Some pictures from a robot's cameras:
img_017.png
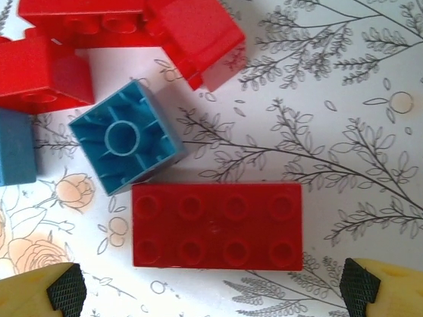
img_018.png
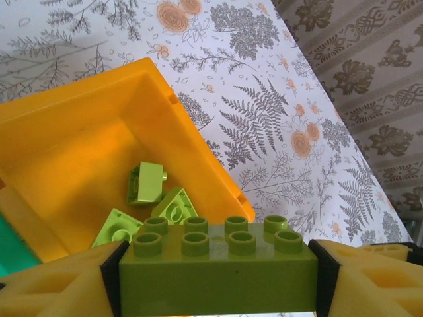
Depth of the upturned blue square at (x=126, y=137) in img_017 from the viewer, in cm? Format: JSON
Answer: {"answer_cm": 11.7}
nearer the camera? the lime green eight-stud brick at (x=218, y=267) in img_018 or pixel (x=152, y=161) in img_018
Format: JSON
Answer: {"answer": "lime green eight-stud brick at (x=218, y=267) in img_018"}
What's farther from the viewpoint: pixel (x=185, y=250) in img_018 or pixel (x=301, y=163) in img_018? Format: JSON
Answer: {"answer": "pixel (x=301, y=163) in img_018"}
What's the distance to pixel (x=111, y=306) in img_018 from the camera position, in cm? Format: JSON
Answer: {"answer_cm": 7.7}
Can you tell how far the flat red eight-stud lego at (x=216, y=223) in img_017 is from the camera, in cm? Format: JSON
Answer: {"answer_cm": 10.8}
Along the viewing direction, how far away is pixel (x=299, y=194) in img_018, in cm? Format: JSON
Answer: {"answer_cm": 34.4}
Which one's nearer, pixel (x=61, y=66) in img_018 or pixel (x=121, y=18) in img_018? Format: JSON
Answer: {"answer": "pixel (x=61, y=66) in img_018"}
